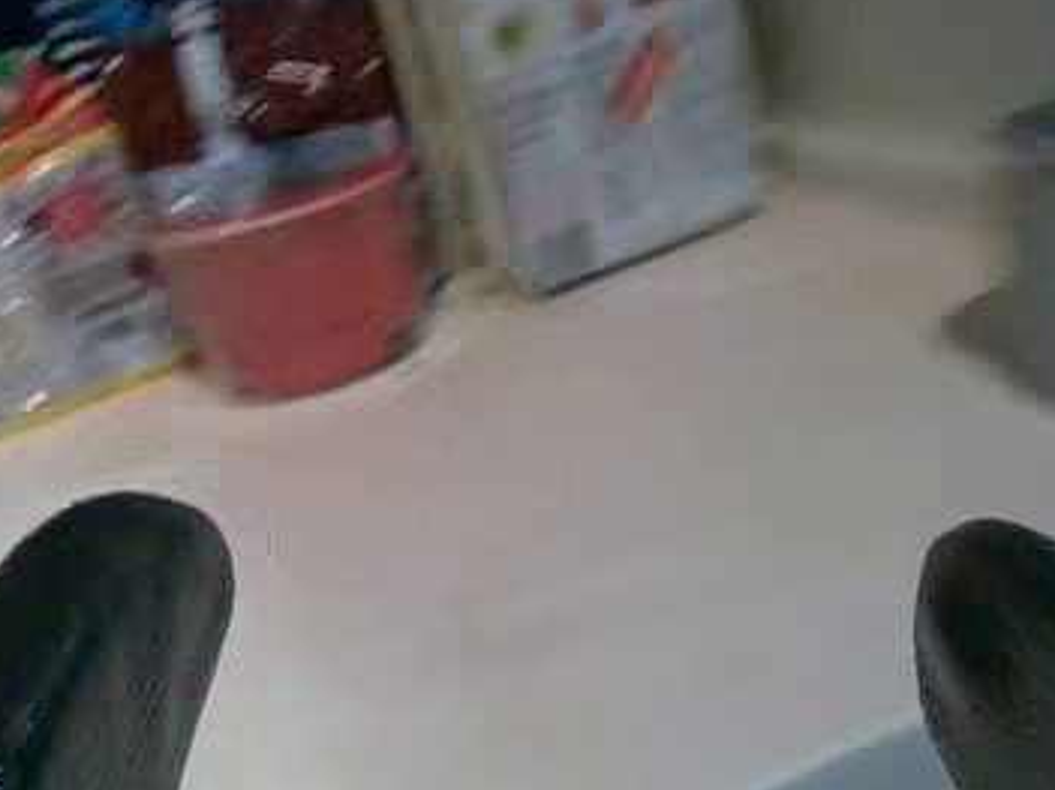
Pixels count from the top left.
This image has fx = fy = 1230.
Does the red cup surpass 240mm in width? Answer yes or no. No.
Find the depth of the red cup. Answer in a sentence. It's about 502mm away.
